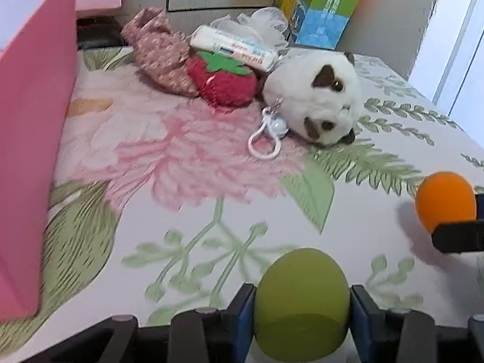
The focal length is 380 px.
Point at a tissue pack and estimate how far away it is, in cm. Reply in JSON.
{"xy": [231, 47], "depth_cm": 32.7}
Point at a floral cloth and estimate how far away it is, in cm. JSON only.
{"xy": [159, 47], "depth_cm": 31.5}
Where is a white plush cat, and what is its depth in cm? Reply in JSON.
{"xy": [321, 103], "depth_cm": 27.7}
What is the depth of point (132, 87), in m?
0.328
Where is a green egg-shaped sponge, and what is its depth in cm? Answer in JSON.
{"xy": [301, 303], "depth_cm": 13.3}
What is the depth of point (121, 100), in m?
0.310
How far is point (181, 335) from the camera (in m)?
0.087
